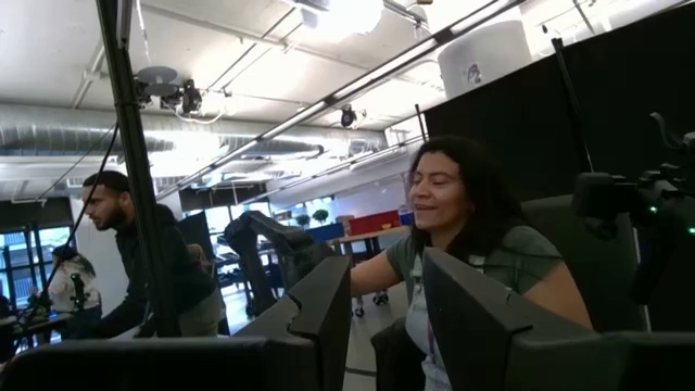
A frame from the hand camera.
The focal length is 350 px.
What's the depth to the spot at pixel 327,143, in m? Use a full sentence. In camera coordinates, the spot at pixel 327,143 has a depth of 4.9 meters.
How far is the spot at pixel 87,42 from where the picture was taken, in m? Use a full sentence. Relative to the camera, the spot at pixel 87,42 sits at a depth of 2.6 meters.
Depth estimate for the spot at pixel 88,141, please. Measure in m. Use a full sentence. The spot at pixel 88,141 has a depth from the camera of 3.4 meters.
